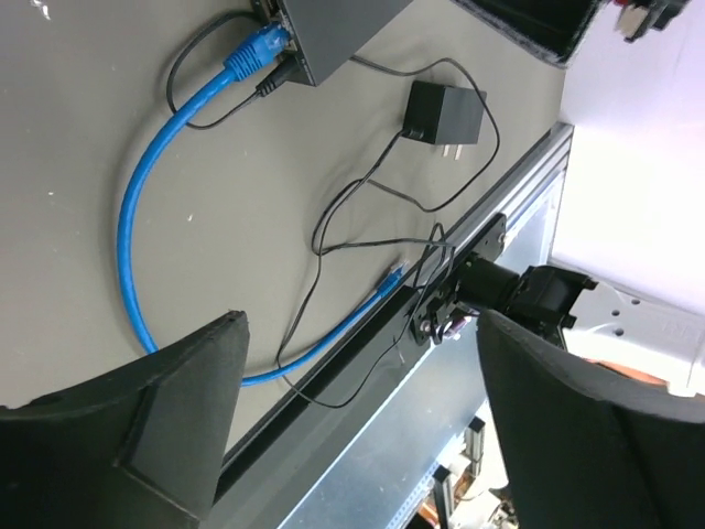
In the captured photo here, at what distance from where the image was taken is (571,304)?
426 mm

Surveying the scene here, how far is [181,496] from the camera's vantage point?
0.097m

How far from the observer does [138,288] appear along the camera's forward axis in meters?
0.229

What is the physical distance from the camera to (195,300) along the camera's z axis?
0.261 metres

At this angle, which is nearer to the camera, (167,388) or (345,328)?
(167,388)

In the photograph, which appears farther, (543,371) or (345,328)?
(345,328)

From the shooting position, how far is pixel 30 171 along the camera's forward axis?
174mm

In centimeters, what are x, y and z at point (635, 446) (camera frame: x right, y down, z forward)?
(4.1, 2.7, 6.2)

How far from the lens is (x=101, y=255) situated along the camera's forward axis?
0.685 ft

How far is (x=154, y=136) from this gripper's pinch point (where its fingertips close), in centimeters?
13.9

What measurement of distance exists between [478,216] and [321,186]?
0.277m

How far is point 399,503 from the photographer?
73.0 centimetres

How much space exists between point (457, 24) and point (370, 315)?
0.265 metres

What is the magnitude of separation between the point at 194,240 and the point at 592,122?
0.610 meters

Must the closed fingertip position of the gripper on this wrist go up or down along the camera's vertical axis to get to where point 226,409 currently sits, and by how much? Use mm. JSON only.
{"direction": "down", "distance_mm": 24}

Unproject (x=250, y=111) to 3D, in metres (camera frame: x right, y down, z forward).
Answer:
(-0.060, -0.085, 0.238)

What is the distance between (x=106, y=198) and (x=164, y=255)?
44mm

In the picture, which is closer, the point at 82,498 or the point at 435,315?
the point at 82,498

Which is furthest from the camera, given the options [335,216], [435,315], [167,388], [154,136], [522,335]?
[435,315]

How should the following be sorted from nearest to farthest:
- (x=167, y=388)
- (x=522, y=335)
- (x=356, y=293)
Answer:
(x=167, y=388), (x=522, y=335), (x=356, y=293)

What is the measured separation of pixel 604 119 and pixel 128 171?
63.7 centimetres

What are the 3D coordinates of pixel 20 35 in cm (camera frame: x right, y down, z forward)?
(-12.3, -8.4, 15.6)

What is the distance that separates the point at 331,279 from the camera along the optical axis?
0.354 metres

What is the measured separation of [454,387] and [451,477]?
269 mm

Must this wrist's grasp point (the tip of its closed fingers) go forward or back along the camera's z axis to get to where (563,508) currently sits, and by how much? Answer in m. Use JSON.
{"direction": "back", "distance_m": 0.064}

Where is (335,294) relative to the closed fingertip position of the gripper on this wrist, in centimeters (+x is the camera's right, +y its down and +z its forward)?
(-2.0, 0.6, 21.7)

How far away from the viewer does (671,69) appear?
0.520 meters
